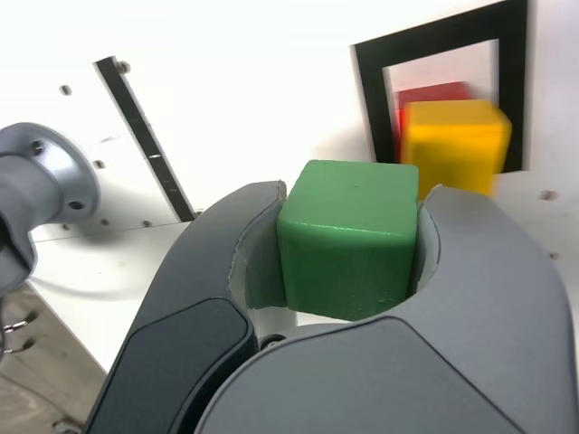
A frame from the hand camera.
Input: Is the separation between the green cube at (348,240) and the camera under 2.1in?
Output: No.
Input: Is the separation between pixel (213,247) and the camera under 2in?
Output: No.
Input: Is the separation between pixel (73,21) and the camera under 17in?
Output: Yes.
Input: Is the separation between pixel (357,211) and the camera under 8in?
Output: Yes.
